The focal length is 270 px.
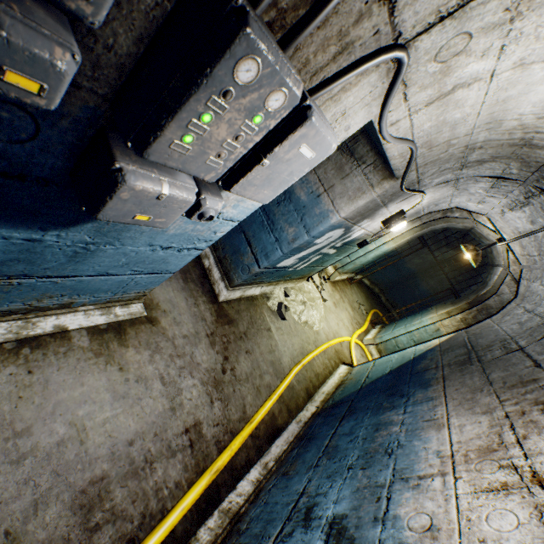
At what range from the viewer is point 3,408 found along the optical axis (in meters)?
1.40

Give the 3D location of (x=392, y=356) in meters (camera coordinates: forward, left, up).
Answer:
(4.10, -1.81, -1.28)

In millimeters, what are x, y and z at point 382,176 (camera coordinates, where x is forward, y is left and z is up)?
(2236, -905, 786)

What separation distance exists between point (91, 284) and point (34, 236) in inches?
23.2

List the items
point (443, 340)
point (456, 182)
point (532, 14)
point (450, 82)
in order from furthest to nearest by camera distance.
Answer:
point (443, 340) → point (456, 182) → point (450, 82) → point (532, 14)

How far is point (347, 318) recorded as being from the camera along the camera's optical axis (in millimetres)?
6172

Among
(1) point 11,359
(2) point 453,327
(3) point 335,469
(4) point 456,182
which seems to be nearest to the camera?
(1) point 11,359

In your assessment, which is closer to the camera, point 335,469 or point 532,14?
point 532,14

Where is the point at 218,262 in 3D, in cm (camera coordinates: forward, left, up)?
(313, 62, 11)

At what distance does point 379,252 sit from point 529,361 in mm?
4365

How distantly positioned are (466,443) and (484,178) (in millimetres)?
2215

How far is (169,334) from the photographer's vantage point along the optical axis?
2375 mm

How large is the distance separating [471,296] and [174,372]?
19.9ft

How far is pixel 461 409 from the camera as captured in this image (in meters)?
1.93

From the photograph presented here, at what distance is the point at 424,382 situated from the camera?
267cm

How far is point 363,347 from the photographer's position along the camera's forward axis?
5.93 meters

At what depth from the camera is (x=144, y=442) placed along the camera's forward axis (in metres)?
1.83

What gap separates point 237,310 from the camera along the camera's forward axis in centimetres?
326

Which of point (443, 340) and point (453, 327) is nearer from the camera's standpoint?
point (443, 340)

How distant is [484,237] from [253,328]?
16.3 feet

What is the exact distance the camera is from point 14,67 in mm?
441

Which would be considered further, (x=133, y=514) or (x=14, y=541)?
(x=133, y=514)

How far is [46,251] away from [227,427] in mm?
1997
